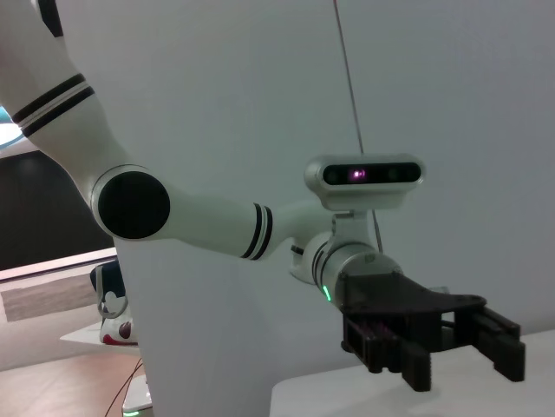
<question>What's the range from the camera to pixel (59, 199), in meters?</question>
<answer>4.185 m</answer>
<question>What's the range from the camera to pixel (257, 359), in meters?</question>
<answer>0.770 m</answer>
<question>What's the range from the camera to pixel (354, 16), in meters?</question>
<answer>0.744 m</answer>
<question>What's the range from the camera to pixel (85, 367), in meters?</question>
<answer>3.019 m</answer>
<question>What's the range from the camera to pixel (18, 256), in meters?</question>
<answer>4.243 m</answer>
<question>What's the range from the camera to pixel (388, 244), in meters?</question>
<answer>0.760 m</answer>
